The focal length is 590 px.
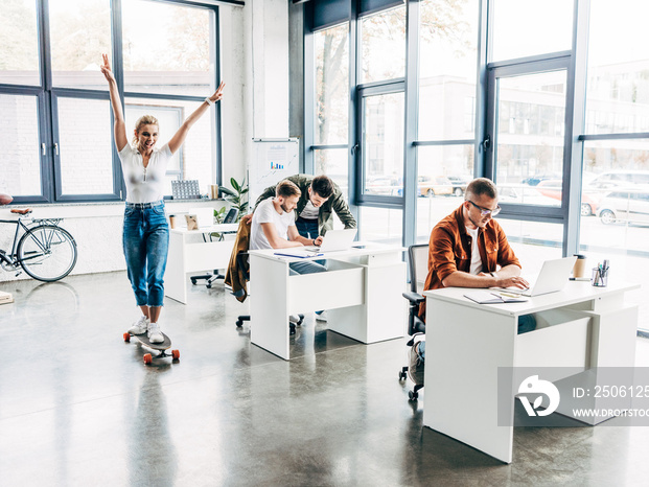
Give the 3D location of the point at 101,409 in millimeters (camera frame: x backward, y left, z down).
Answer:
(-3477, 1299, 967)

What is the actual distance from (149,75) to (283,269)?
5243 mm

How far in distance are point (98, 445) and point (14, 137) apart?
5.70m

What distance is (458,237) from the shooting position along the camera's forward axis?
3279 millimetres

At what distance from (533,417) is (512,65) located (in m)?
3.61

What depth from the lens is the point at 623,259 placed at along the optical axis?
5.09 meters

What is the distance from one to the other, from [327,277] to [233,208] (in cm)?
337

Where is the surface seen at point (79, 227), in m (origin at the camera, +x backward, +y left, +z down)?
(-7.88, 3.23, -0.21)

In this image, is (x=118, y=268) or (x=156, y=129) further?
(x=118, y=268)

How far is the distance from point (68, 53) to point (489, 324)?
23.0 feet

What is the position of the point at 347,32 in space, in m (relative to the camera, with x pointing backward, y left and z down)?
(-7.88, -0.31, -2.80)

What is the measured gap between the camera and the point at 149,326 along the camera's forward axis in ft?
14.9

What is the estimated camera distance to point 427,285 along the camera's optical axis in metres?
3.34

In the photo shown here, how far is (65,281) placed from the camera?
24.5 feet

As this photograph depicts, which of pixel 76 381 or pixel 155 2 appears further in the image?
pixel 155 2

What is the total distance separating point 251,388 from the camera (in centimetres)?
382

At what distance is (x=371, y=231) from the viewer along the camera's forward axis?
7.76 m

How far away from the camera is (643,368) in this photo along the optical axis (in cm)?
413

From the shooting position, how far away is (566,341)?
3.14 m

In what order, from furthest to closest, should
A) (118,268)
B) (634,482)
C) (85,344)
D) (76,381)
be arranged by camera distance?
1. (118,268)
2. (85,344)
3. (76,381)
4. (634,482)

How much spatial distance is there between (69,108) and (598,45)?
629cm

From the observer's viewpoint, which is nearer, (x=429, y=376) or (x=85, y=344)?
(x=429, y=376)

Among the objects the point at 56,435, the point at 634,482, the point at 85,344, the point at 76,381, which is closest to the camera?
the point at 634,482
